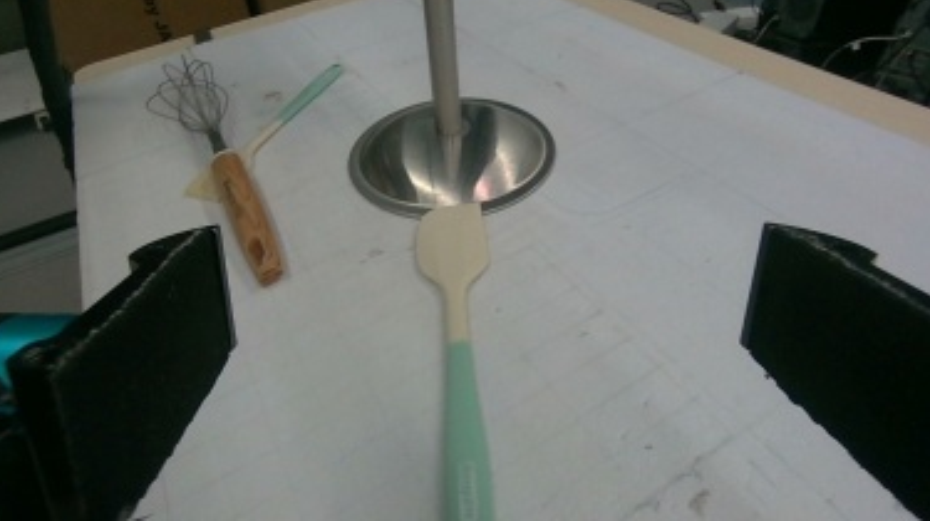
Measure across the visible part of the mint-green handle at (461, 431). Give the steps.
Real span ≈ 1.7 cm
Edge pixels: (445, 431), (484, 431)
Apparent span = 484 - 445 = 39 px
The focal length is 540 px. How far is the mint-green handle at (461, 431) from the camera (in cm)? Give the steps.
Depth = focal length * real span / apparent span = 540 * 1.7 / 39 = 23.5 cm
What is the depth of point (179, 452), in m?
0.235
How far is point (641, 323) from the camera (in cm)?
26.2
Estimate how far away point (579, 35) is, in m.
0.514
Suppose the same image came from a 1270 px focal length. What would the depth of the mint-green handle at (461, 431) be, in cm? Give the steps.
Depth = focal length * real span / apparent span = 1270 * 1.7 / 39 = 55.4 cm
